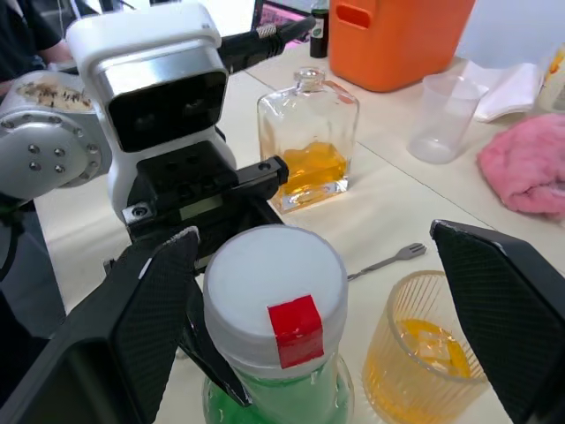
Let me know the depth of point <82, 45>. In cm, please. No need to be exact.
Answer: That's 10 cm.
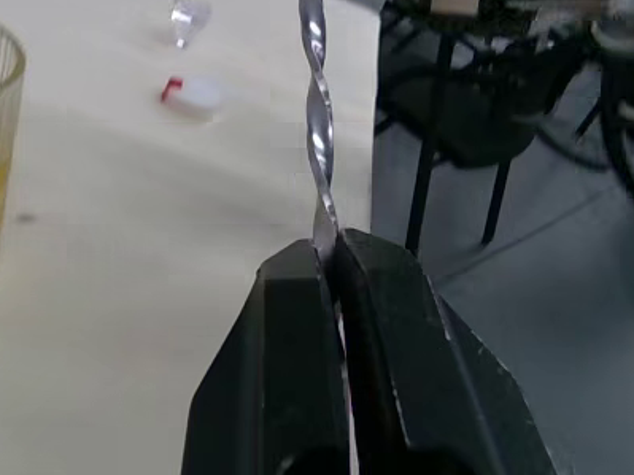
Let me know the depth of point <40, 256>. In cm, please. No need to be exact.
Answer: That's 26 cm.
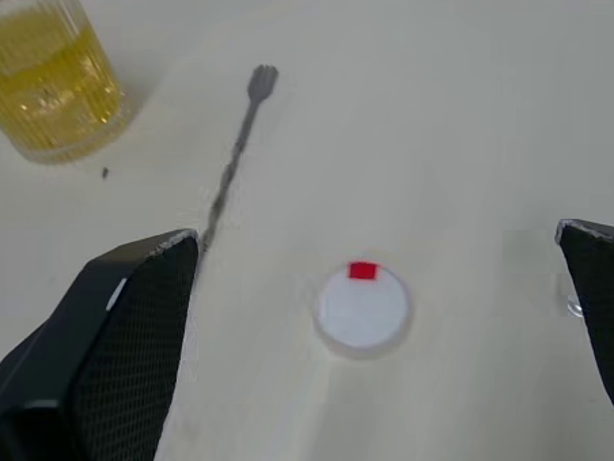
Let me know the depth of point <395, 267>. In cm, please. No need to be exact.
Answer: That's 23 cm.
